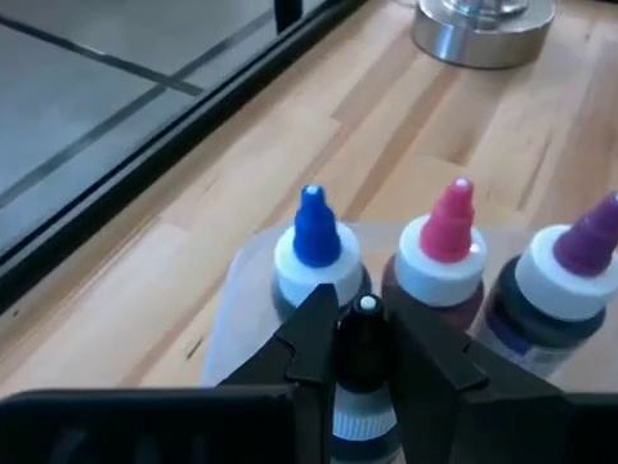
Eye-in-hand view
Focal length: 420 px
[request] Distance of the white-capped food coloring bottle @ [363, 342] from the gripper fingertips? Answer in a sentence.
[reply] The Euclidean distance from the gripper fingertips to the white-capped food coloring bottle @ [363, 342] is 1.7 cm.
